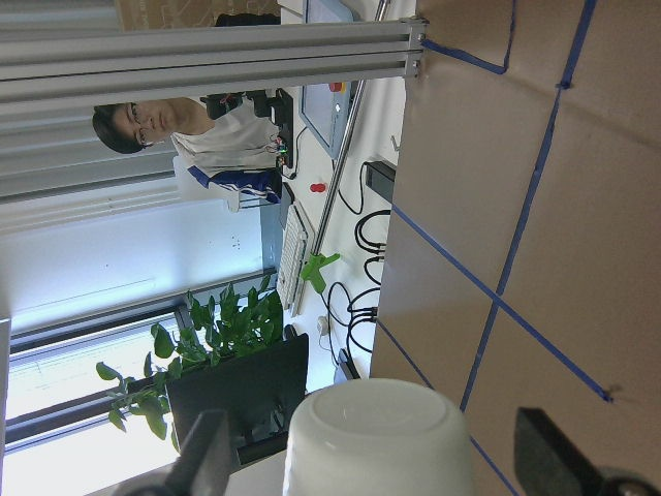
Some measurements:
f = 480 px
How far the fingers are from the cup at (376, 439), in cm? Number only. 2.8
